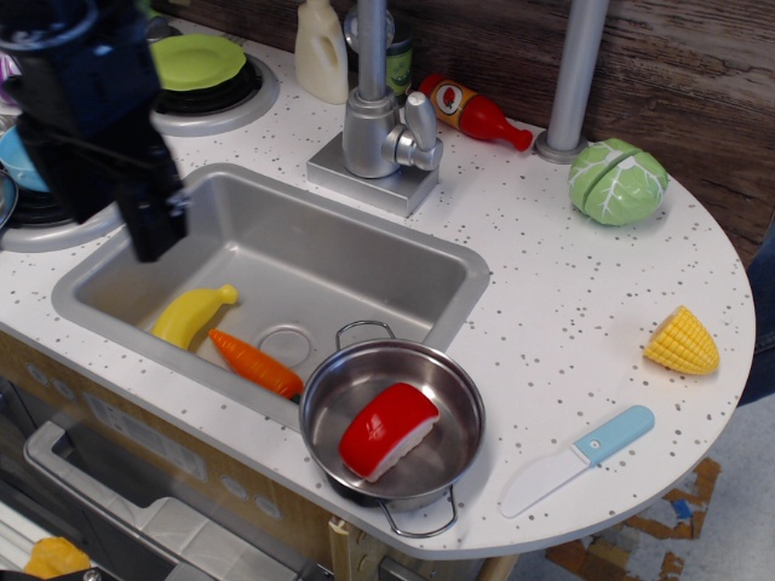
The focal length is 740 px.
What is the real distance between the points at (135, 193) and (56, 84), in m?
0.050
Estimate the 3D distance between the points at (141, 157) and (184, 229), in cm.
5.9
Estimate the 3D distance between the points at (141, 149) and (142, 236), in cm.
4.5
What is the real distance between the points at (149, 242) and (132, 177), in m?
0.034
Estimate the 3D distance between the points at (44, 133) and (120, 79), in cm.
5.6
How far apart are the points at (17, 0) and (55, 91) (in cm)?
3.7
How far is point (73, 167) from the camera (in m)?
0.355
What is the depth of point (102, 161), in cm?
32.2
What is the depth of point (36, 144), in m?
0.333
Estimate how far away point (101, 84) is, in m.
0.300
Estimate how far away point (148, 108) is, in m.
0.316
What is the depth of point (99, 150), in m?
0.326
